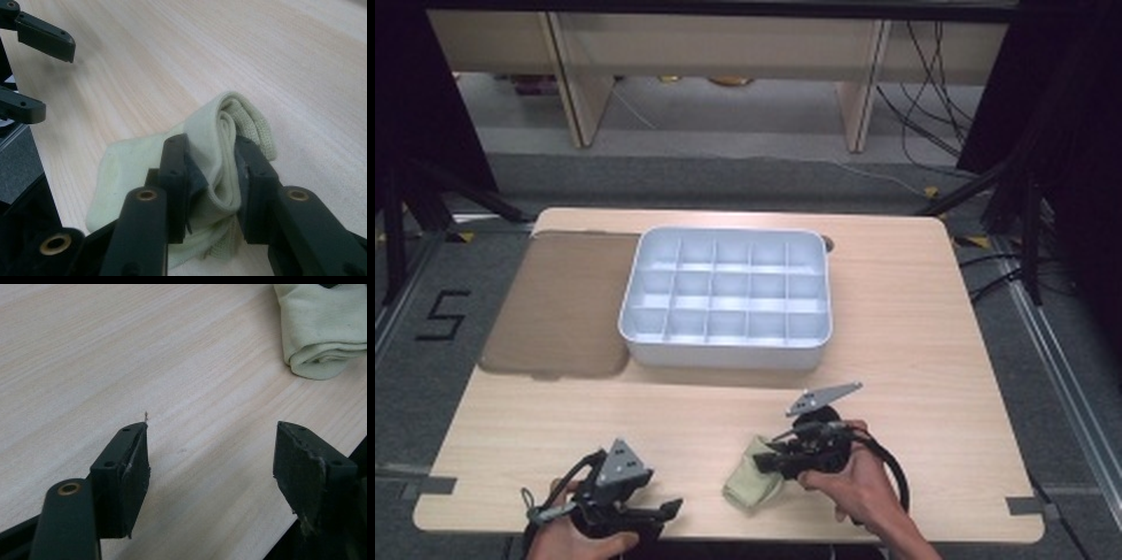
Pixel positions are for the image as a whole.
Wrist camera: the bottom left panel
What is the depth value of the spot at (171,495) (centimeters)? No need to be exact. Answer: 11
Report the depth value at the spot at (20,460). Give it in centimeters. No need to be exact. Answer: 11
Which has the larger depth value, the spot at (33,467) or the spot at (178,350)? Answer: spot at (178,350)
What's nearer the camera in this picture, the sock located at (328,330) or the spot at (165,528)? Answer: spot at (165,528)
Which lies at the greater depth: the spot at (185,430) or the spot at (81,529)? Answer: spot at (185,430)
